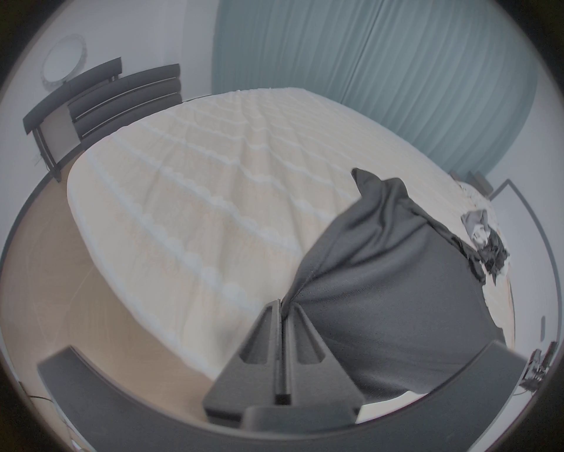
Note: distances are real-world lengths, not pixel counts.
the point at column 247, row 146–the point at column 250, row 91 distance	57.6 centimetres.
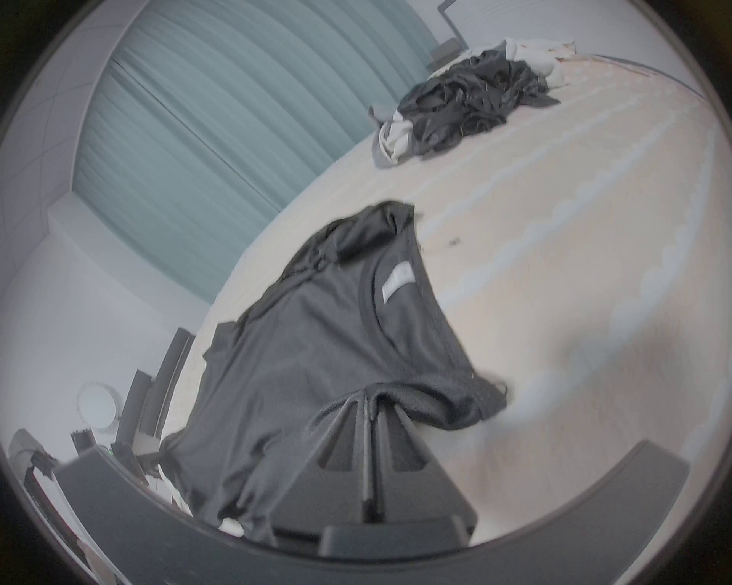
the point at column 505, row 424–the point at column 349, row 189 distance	46.7 centimetres.
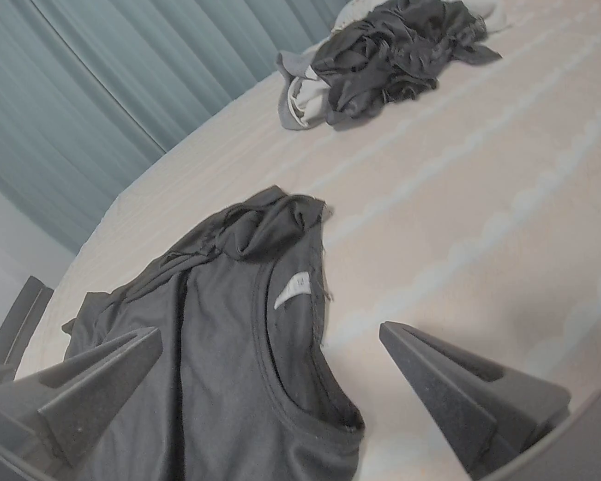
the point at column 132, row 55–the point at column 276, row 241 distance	160.1 centimetres.
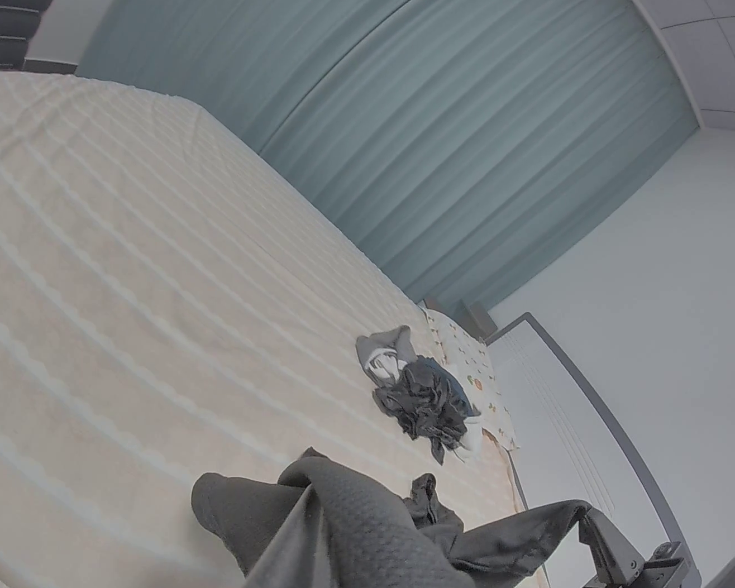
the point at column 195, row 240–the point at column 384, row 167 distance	131.0 centimetres.
